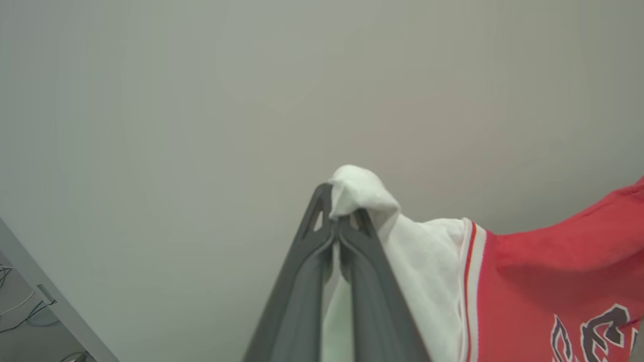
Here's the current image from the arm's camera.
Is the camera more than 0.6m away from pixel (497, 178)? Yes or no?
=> no
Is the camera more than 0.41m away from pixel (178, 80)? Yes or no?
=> no
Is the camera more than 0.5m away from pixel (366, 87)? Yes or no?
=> no
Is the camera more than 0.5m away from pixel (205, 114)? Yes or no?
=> no
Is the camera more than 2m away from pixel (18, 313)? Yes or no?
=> no
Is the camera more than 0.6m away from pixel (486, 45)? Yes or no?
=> no
